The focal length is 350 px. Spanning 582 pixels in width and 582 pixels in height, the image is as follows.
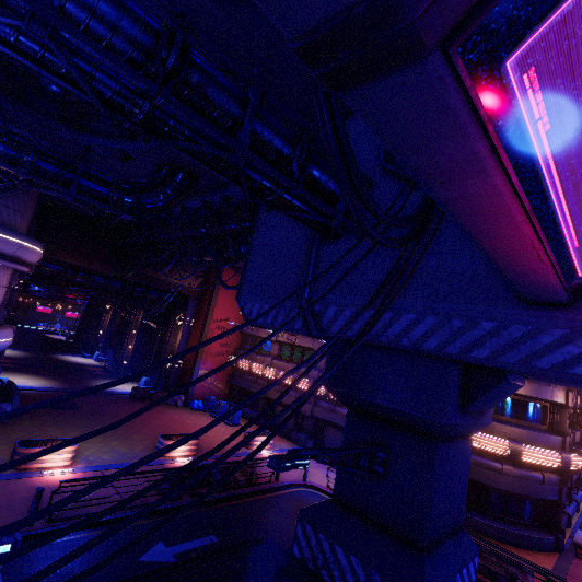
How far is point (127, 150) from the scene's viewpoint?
32.5 ft

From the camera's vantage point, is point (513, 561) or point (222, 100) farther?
point (513, 561)

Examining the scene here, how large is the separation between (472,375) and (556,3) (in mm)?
6386

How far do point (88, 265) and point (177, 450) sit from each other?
589 inches

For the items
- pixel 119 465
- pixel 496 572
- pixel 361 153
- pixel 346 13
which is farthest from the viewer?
pixel 119 465

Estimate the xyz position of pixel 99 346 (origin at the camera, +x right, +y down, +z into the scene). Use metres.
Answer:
(-24.34, 6.87, 43.54)

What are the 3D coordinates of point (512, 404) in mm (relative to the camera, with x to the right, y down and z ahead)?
(11661, 5921, 19408)

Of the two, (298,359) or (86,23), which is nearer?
(86,23)

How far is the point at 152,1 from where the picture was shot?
20.4 feet

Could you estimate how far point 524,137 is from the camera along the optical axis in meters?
2.13

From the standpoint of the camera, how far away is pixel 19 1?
2940mm

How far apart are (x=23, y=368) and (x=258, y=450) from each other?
36188mm

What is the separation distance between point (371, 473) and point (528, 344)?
372 cm

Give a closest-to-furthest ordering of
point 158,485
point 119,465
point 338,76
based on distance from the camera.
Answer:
point 338,76
point 158,485
point 119,465

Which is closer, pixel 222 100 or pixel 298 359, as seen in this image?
pixel 222 100

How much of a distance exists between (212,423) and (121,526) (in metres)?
0.58

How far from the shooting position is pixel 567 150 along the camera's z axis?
2.39 meters

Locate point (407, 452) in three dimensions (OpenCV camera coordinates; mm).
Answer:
(2218, 3079, 7005)

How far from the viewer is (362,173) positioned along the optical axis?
7.70 metres

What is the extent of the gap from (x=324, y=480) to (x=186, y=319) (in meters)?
17.9

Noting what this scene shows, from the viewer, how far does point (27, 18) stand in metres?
2.98

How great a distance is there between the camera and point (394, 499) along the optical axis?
6965 millimetres

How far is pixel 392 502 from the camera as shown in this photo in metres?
6.97
